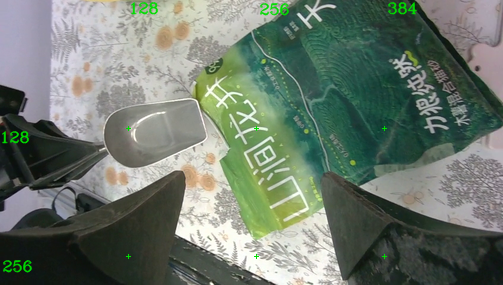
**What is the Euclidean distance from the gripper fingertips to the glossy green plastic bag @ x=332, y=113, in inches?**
5.0

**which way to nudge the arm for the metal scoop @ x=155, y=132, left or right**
left

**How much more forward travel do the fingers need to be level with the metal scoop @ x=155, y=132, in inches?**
6.4

